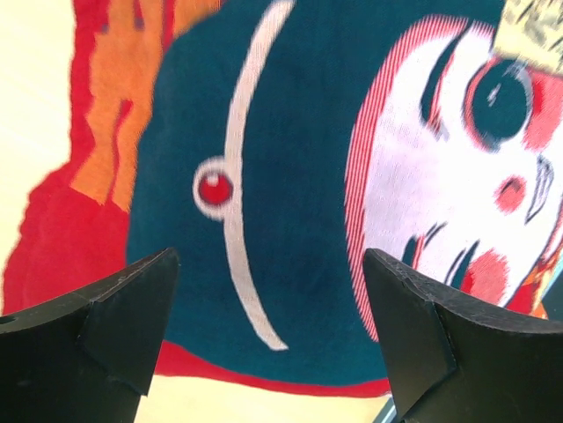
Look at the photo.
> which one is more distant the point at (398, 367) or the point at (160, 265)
the point at (160, 265)
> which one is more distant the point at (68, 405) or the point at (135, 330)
the point at (135, 330)
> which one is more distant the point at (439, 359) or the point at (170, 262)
the point at (170, 262)
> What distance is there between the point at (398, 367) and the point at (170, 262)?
approximately 9.4 centimetres
